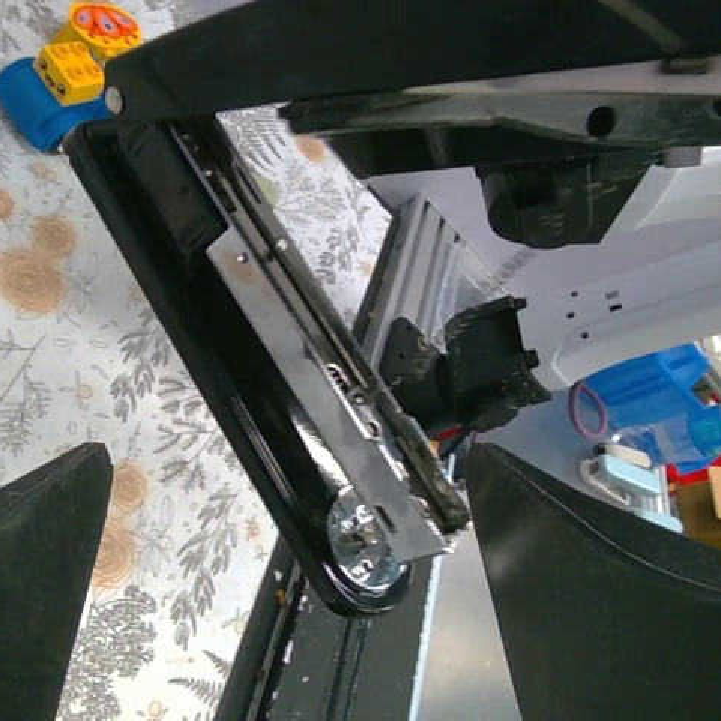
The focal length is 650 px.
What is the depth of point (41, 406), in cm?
37.9
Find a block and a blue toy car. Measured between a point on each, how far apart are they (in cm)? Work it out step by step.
Block: at (69, 71), depth: about 41.0 cm
Blue toy car: at (42, 119), depth: about 42.2 cm
Offset across the image: about 3.4 cm
Depth offset = 42.2 - 41.0 = 1.2 cm
Distance = sqrt(offset across the image^2 + depth offset^2) = sqrt(3.4^2 + 1.2^2) = 3.6 cm
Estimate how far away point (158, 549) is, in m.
0.394
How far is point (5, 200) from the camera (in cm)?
41.3
